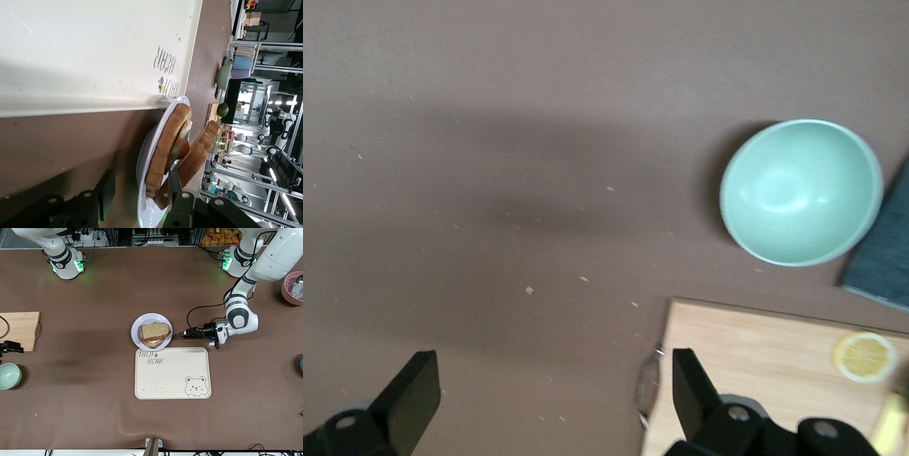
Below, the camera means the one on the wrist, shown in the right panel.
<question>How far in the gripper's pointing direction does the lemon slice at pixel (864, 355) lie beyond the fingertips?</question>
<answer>I'd say 0.239 m.</answer>
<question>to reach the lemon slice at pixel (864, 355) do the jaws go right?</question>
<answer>yep</answer>
